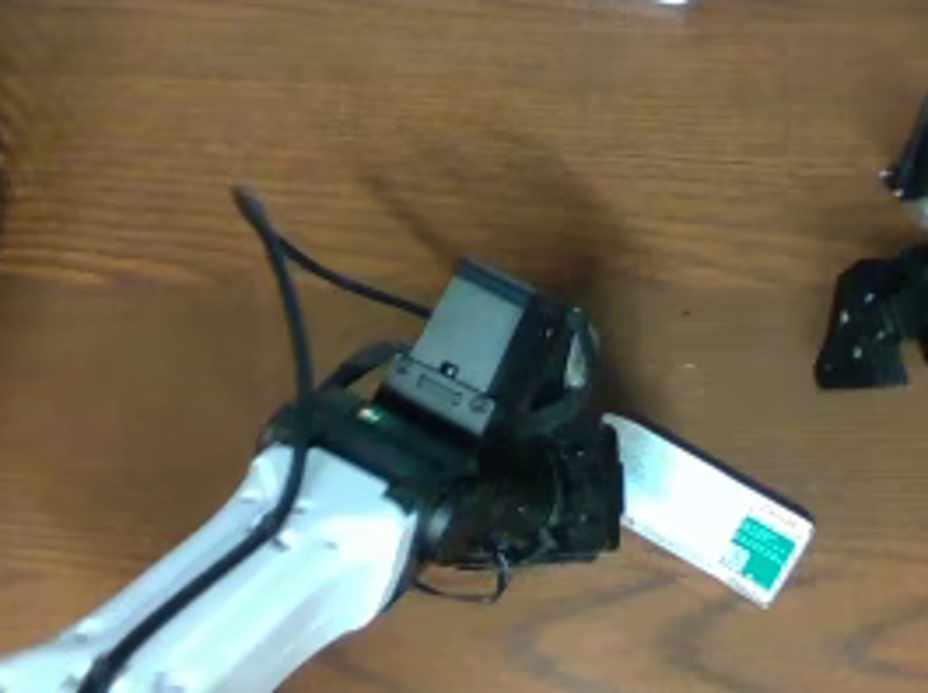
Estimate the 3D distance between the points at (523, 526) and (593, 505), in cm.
3.8
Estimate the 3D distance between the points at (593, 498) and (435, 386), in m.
0.128
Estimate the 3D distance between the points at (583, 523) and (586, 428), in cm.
4.6
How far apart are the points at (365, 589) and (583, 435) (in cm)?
21.1
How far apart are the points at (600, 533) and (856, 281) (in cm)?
19.0
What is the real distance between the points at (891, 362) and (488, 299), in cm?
24.3
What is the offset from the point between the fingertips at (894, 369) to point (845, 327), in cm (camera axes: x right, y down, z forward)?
-3.6, -2.2, -5.4
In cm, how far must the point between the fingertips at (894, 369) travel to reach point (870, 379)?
9.5
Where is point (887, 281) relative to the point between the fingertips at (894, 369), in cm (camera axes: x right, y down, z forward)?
-1.8, -4.5, -8.3
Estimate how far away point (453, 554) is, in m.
0.659
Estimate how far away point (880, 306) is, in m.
0.822
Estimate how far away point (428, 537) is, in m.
0.631
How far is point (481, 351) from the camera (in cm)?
67.5
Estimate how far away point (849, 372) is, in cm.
85.7
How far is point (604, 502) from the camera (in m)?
0.771
